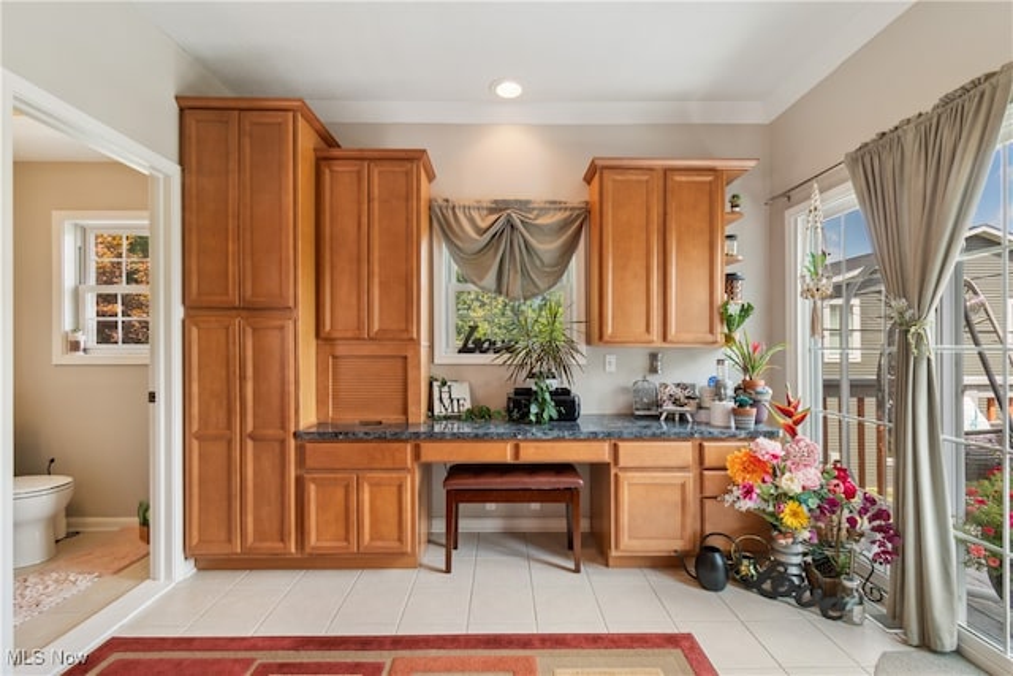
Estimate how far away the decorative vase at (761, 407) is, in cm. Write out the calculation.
Opposite edges: (762, 385), (762, 424)
True size ≈ 23.9 cm
Size in pixels = 424 - 385 = 39 px
Focal length ≈ 480 px
Distance from the camera = focal length × true size / size in pixels = 480 × 23.9 / 39 = 294.2 cm
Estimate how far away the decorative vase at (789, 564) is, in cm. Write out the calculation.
Opposite edges: (795, 539), (795, 584)
True size ≈ 23.2 cm
Size in pixels = 584 - 539 = 45 px
Distance from the camera = focal length × true size / size in pixels = 480 × 23.2 / 45 = 247.5 cm
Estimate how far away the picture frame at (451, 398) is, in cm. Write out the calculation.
Opposite edges: (430, 398), (471, 398)
True size ≈ 27.7 cm
Size in pixels = 471 - 430 = 41 px
Distance from the camera = focal length × true size / size in pixels = 480 × 27.7 / 41 = 324.3 cm
